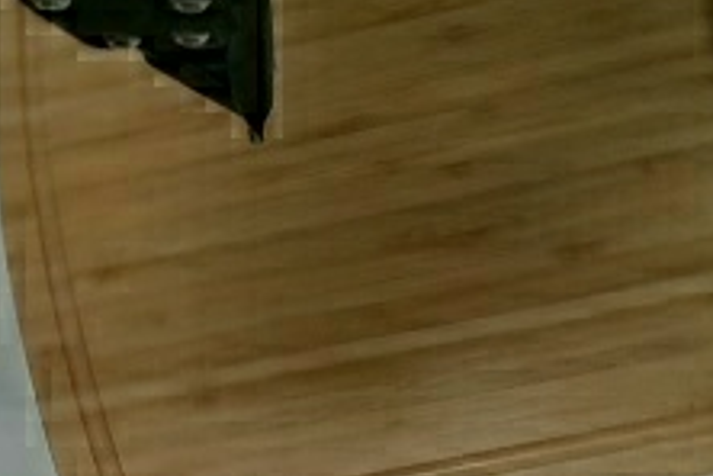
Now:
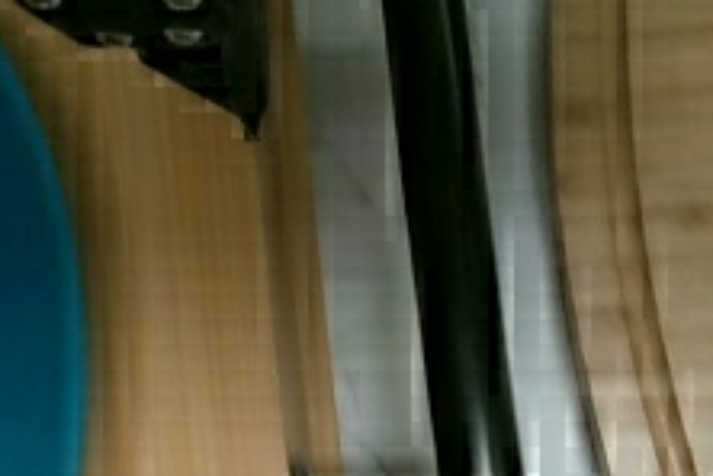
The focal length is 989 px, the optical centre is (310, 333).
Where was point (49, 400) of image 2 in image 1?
out of view
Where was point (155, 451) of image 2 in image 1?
out of view
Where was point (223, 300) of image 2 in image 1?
out of view
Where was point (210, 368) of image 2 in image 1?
out of view
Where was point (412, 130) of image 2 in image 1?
out of view
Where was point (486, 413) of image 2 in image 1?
out of view
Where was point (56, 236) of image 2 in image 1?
out of view
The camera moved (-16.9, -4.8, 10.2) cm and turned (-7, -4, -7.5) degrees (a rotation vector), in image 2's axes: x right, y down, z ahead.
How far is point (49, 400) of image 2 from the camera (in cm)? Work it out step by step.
Match in image 1: out of view, so can't triangulate
Estimated depth ≈ 19.5 cm
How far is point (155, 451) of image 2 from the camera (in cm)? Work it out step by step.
Match in image 1: out of view, so can't triangulate
Estimated depth ≈ 20.9 cm
